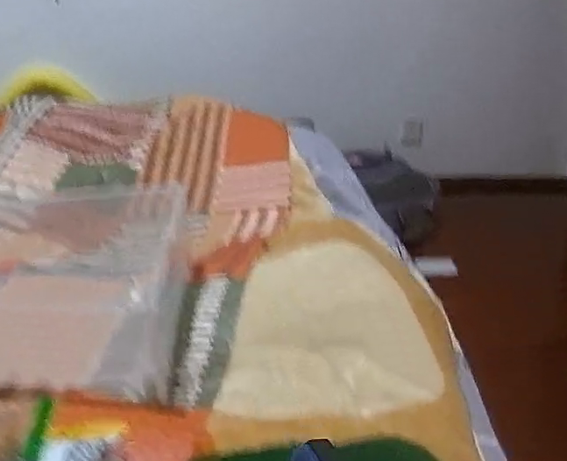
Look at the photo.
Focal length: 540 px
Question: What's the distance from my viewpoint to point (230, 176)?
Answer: 2.5 feet

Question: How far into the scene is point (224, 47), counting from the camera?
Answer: 5.4 feet

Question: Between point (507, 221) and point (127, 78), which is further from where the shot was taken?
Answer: point (507, 221)

